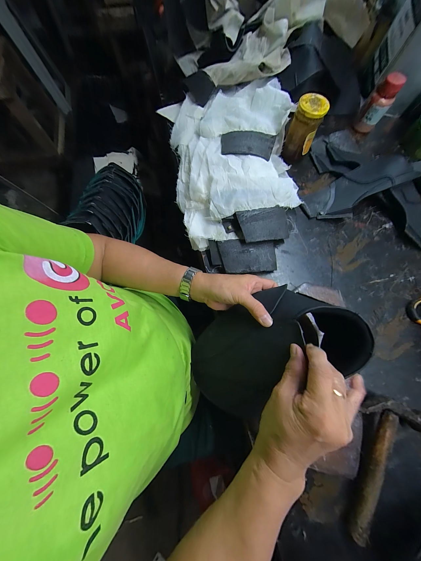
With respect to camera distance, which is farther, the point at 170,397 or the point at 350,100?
the point at 350,100

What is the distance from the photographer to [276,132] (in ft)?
1.316

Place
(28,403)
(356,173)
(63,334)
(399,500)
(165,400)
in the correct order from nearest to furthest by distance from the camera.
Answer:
(28,403) < (63,334) < (165,400) < (399,500) < (356,173)

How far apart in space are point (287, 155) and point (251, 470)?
0.570 meters

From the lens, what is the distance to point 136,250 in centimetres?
33.9

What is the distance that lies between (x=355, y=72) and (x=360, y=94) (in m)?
0.050

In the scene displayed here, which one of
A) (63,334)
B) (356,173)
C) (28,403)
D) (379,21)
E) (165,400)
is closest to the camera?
(28,403)

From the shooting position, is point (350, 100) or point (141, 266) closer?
point (141, 266)

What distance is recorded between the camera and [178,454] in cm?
37.2

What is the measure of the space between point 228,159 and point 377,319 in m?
0.421

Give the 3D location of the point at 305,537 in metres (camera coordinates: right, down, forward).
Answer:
(0.130, 0.349, 0.258)

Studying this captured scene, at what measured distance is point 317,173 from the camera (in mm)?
437

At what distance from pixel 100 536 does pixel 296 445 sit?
0.175m

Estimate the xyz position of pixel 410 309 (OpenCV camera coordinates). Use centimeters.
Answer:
(36.6, 5.2, 34.7)

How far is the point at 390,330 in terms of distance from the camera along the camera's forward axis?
1.128ft

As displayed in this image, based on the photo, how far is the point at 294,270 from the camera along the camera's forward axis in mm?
375

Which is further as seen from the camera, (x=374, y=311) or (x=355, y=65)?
(x=355, y=65)

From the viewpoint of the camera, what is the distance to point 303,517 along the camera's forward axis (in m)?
0.267

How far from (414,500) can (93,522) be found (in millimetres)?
426

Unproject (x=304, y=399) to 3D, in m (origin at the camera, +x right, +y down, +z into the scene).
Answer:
(0.091, 0.115, 0.184)

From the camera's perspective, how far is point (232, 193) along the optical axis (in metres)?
0.359

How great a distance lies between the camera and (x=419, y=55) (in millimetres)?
386

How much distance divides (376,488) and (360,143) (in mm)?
680
